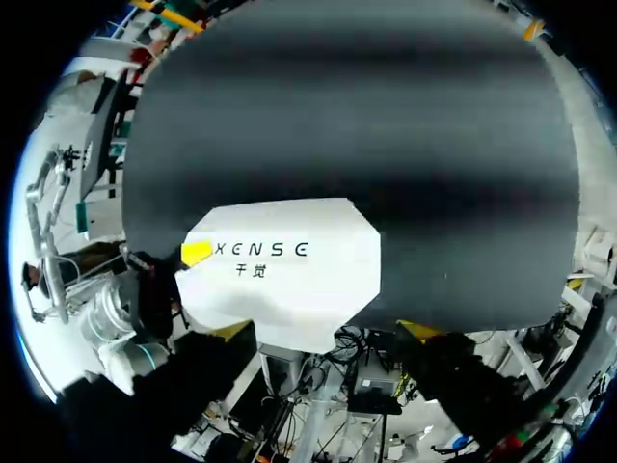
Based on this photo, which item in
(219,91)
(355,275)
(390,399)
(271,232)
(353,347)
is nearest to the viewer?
(355,275)

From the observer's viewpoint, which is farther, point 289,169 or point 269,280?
point 289,169

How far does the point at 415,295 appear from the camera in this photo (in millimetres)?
258

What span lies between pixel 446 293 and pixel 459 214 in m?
0.113

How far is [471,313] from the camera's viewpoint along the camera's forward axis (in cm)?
24.2

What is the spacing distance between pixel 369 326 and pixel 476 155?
295 mm

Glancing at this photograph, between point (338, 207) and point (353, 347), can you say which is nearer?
point (338, 207)

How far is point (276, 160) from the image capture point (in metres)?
0.261

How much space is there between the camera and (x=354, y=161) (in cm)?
23.8

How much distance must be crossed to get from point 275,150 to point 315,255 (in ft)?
0.541

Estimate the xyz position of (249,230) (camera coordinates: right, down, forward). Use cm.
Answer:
(-8.9, -2.1, 23.5)

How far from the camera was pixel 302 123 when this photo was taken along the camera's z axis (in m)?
0.241

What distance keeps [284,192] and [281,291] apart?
14.1cm

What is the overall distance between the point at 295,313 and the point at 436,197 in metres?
0.216

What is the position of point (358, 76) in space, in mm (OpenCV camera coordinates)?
(50, -239, 205)

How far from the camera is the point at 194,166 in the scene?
11.71 inches

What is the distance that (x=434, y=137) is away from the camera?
204mm

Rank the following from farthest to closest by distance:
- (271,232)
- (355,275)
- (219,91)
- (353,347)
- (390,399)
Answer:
1. (353,347)
2. (390,399)
3. (219,91)
4. (271,232)
5. (355,275)

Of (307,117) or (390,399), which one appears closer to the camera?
(307,117)

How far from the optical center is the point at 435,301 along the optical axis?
0.253m

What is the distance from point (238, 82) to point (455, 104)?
13.75 inches

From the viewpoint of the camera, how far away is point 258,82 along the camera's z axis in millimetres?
236

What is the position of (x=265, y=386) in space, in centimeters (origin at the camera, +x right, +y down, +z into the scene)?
(-43.1, 105.4, 122.4)
